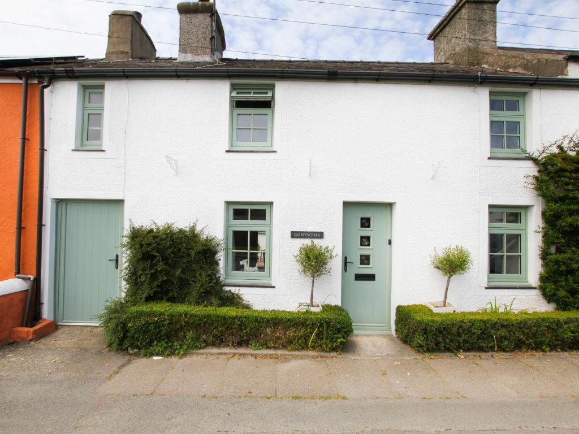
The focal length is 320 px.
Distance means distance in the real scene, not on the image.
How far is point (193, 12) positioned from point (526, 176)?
7.97m

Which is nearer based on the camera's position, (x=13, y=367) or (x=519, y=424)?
(x=519, y=424)

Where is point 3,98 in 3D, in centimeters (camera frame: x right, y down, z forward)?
(-557, -232, 623)

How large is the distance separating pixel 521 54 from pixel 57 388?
10.2m

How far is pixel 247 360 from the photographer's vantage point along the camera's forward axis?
16.0 feet

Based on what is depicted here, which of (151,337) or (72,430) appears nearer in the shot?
(72,430)

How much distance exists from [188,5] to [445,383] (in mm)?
8987

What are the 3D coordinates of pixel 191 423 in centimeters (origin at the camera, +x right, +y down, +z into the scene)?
(-103, 218, 337)

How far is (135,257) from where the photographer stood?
5.55 metres

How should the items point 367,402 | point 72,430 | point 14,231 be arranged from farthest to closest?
point 14,231, point 367,402, point 72,430

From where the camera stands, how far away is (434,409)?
12.0ft

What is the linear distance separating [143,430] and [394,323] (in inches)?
175

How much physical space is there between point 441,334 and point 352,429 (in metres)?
2.61

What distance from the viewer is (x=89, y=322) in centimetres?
616

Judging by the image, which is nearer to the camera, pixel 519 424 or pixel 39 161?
pixel 519 424

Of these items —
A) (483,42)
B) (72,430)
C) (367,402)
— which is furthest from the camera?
(483,42)

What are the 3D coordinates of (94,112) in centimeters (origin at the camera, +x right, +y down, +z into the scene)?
(-390, -209, 639)

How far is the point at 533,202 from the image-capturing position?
6105 mm

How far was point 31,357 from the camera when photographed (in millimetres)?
4926

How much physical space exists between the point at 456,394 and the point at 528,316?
2454mm

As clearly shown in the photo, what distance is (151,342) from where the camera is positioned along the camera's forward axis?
16.8ft

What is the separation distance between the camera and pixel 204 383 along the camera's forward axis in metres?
4.18

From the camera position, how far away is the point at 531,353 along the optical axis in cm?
520
